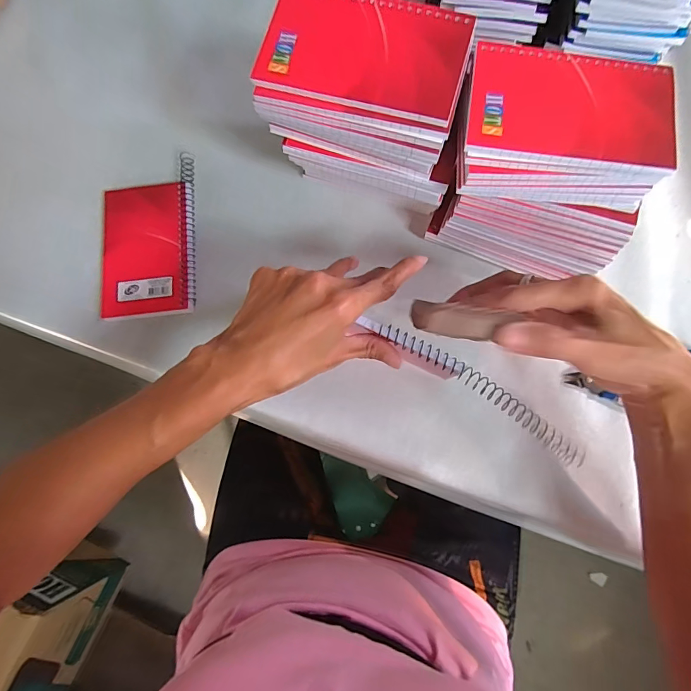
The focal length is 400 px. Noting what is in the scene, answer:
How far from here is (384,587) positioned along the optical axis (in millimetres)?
396

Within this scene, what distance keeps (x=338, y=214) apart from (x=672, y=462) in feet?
1.090

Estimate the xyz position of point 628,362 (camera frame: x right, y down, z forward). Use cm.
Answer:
(17.0, 1.1, 23.8)

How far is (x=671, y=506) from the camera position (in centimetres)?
25.7

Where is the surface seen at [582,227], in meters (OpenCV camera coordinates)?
(0.184, -0.092, 0.311)

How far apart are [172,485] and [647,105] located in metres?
1.374

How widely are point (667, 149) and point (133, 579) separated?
57.60 inches

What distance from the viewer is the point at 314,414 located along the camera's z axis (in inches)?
13.94

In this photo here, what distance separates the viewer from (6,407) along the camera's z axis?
1.617m

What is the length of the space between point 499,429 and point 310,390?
16.6cm

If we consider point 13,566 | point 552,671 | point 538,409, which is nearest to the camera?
point 13,566

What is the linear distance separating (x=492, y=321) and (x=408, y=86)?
15.8cm

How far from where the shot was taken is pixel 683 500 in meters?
0.249

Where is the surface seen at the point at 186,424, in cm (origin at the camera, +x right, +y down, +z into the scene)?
(-9.6, 4.8, 24.9)

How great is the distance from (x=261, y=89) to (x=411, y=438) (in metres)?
0.284

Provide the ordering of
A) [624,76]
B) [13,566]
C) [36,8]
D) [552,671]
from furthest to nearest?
1. [552,671]
2. [36,8]
3. [624,76]
4. [13,566]

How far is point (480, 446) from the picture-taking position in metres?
0.342

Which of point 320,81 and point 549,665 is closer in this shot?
point 320,81

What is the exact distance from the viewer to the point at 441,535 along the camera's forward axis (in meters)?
0.471

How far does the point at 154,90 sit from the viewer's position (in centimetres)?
44.9

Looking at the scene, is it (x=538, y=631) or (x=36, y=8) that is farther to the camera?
(x=538, y=631)

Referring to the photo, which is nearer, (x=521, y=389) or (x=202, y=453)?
(x=521, y=389)

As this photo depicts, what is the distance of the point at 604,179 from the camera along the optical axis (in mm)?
272
